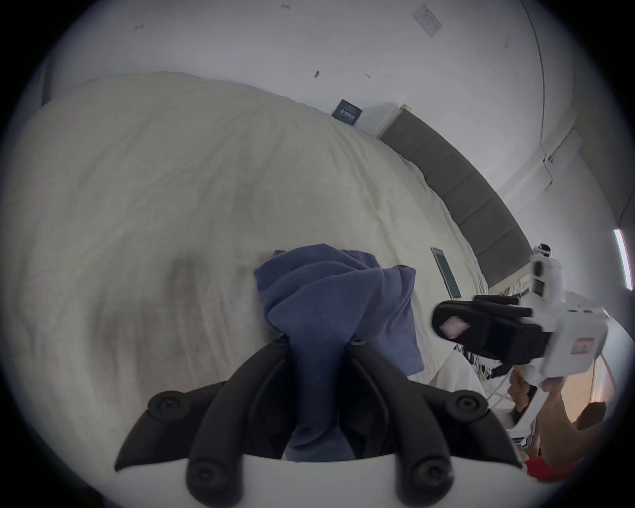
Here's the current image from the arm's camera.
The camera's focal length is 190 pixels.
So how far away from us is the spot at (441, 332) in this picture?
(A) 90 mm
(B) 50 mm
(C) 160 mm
C
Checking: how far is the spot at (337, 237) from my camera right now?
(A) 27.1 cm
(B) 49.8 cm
A
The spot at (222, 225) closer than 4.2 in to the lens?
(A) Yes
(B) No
B
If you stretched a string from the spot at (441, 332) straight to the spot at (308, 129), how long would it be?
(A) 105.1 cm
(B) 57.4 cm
B
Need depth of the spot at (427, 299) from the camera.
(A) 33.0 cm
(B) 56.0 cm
A
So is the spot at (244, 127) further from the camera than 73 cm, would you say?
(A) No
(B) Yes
A
